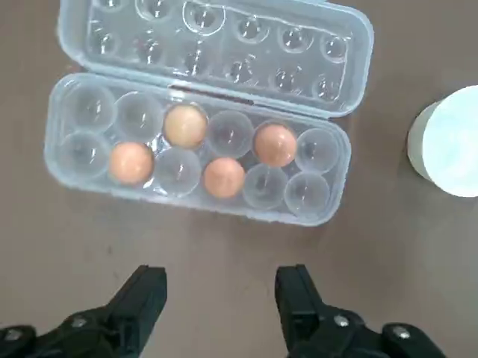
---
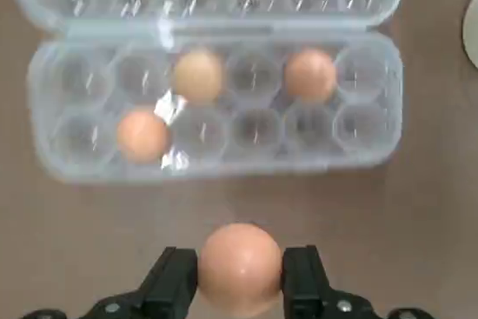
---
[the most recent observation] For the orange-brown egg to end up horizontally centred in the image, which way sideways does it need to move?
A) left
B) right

B

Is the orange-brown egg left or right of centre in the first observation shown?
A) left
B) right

A

